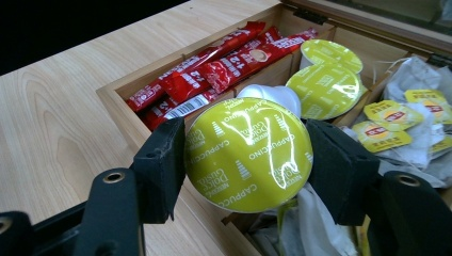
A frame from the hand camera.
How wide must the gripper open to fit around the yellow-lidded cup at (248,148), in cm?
4.5 centimeters wide.
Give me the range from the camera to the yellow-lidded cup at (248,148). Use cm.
The yellow-lidded cup at (248,148) sits about 8.1 centimeters away.
